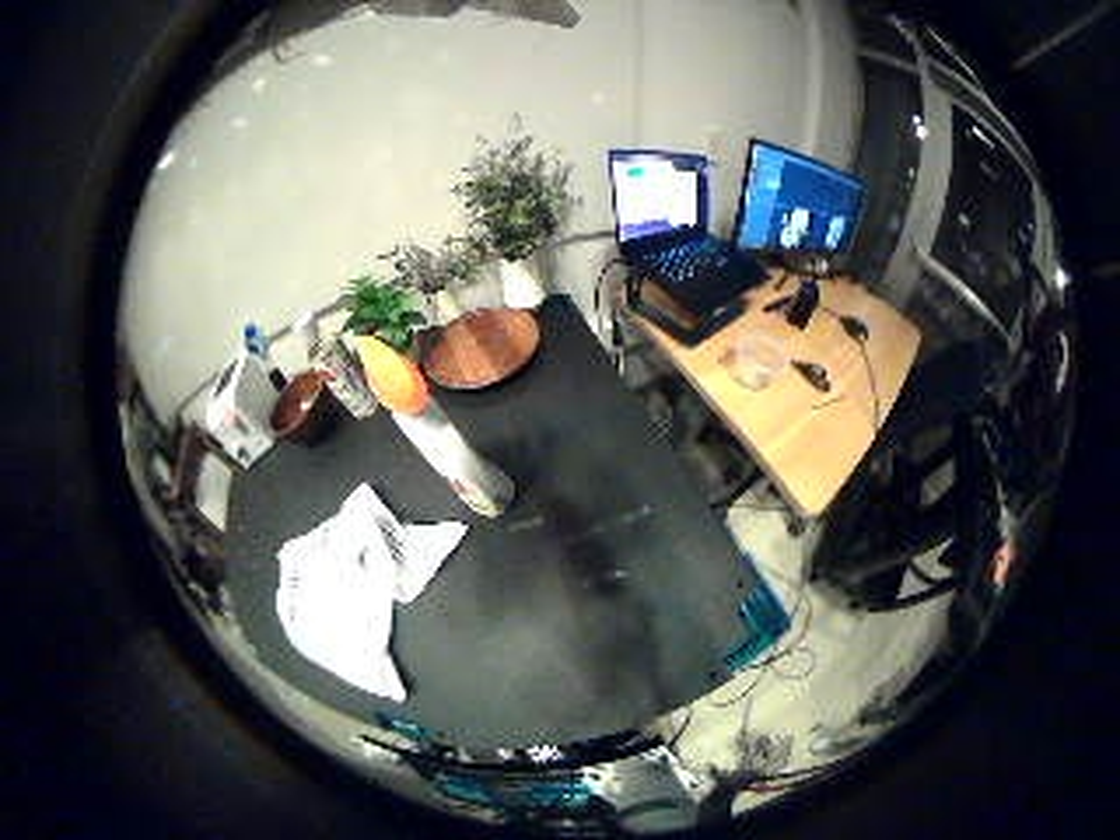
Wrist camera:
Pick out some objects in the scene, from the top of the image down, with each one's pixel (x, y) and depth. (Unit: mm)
1. green potted plant: [516, 194], 470 mm
2. black computer monitor: [789, 201], 697 mm
3. green potted plant: [453, 264], 570 mm
4. black laptop: [684, 278], 545 mm
5. green potted plant: [376, 306], 397 mm
6. brown wooden plate: [481, 348], 529 mm
7. black computer mouse: [817, 376], 503 mm
8. orange fruit: [397, 383], 155 mm

